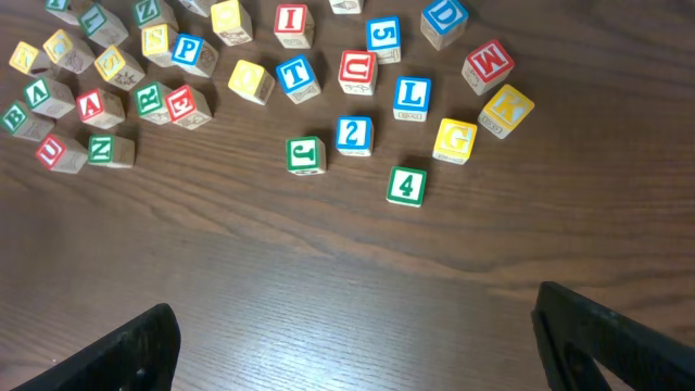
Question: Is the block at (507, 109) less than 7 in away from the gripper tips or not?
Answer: no

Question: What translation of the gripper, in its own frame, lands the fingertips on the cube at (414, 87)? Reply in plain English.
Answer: To get to the cube at (414, 87): 2.4 in to the right, 1.1 in up and 9.8 in forward.

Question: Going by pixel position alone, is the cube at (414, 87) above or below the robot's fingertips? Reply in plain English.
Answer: In the picture, the cube at (414, 87) is above the robot's fingertips.

